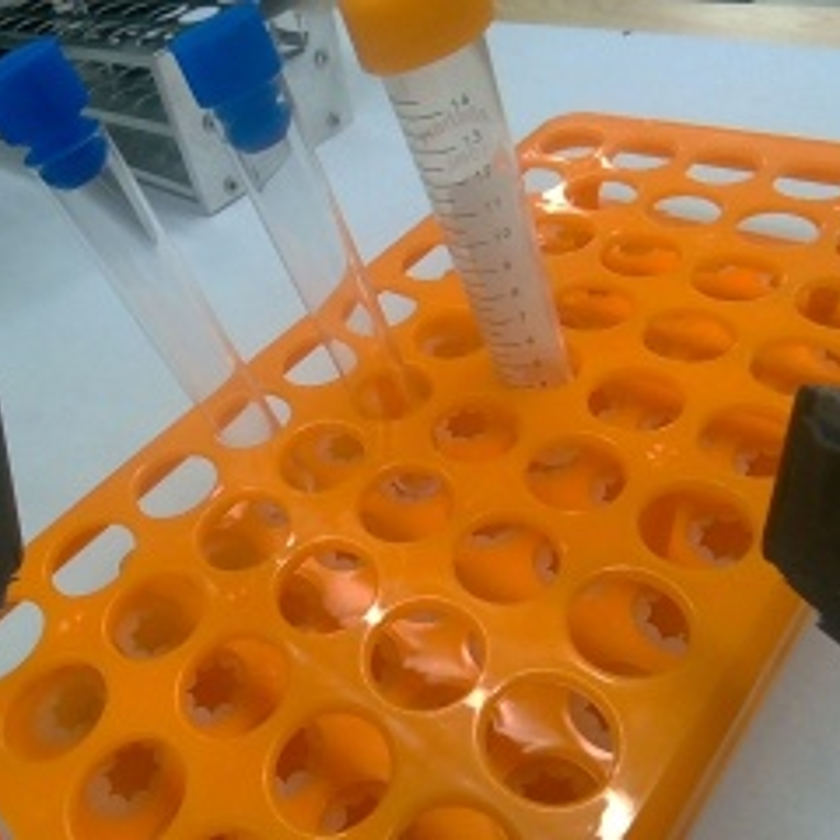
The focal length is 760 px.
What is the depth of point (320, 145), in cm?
38.3
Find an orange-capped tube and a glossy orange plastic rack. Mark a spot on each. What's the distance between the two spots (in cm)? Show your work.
Orange-capped tube: at (414, 43), depth ≈ 10.7 cm
Glossy orange plastic rack: at (435, 631), depth ≈ 12.8 cm
Gap across the image ≈ 8.9 cm
Depth gap = 12.8 - 10.7 = 2.1 cm
Distance = sqrt(gap across the image^2 + depth gap^2) = sqrt(8.9^2 + 2.1^2) = 9.1 cm
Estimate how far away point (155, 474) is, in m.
0.171
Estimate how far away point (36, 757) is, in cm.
12.5
